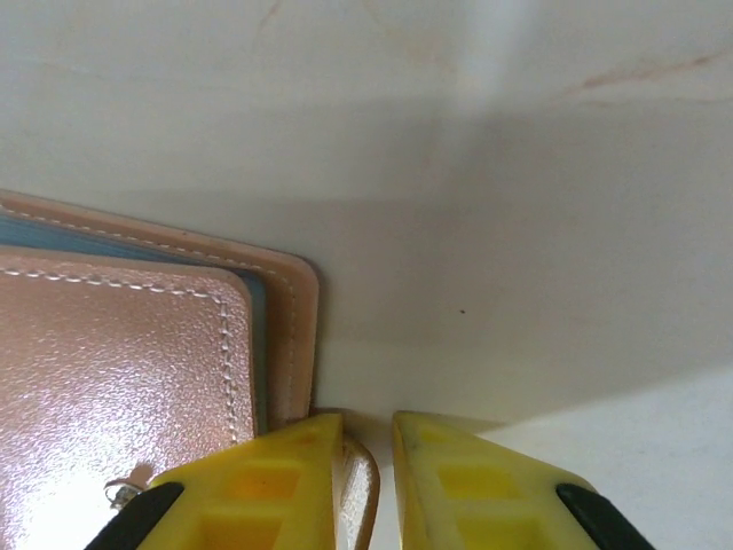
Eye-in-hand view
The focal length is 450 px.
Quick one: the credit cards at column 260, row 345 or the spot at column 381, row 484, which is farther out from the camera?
spot at column 381, row 484
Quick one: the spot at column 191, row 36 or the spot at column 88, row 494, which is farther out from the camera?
spot at column 88, row 494
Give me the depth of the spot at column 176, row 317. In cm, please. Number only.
7.1
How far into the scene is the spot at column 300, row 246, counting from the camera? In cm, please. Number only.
7.4
